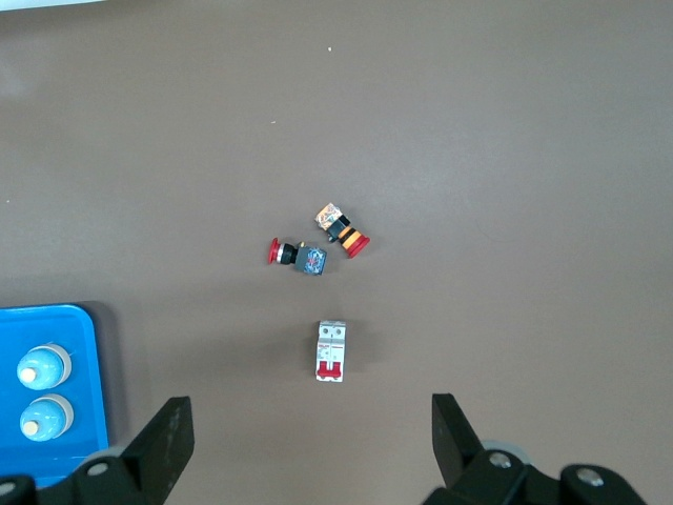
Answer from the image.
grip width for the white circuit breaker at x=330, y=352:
3.6 cm
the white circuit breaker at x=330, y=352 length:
7.8 cm
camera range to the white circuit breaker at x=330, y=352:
52.9 cm
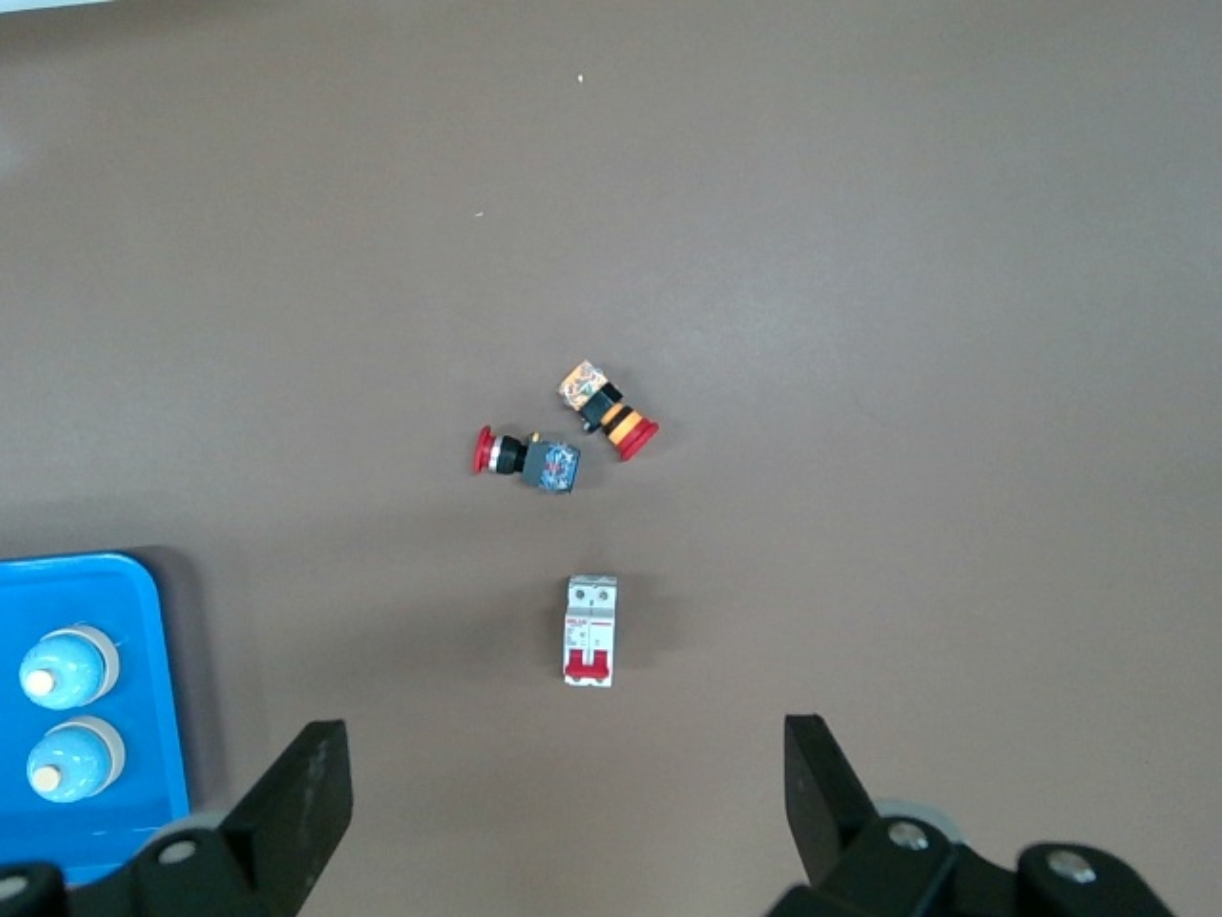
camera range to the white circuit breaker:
54.8 cm
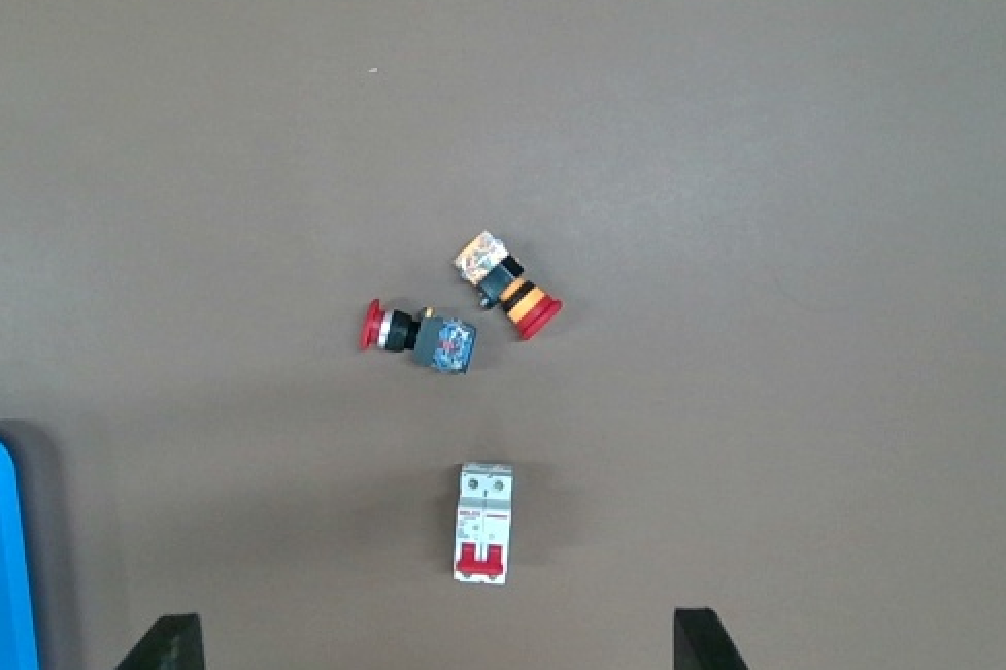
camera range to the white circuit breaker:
54.7 cm
